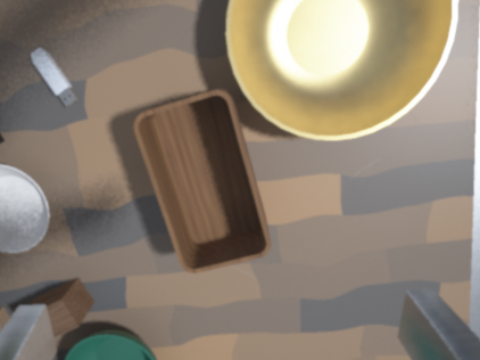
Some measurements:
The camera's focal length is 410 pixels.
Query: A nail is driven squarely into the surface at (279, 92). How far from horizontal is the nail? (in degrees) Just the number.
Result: 47
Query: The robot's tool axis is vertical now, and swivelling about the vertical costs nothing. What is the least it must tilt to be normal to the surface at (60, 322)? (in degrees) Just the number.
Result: 0
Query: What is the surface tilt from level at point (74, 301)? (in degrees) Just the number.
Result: 90
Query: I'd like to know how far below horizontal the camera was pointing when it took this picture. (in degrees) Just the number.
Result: 76
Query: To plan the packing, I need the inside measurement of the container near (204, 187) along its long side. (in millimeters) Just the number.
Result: 128
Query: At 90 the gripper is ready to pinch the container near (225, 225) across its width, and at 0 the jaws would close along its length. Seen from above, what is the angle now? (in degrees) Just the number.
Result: 76
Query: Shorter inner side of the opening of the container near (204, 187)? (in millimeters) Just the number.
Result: 69
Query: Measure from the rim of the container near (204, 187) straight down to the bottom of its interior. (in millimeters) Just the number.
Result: 55
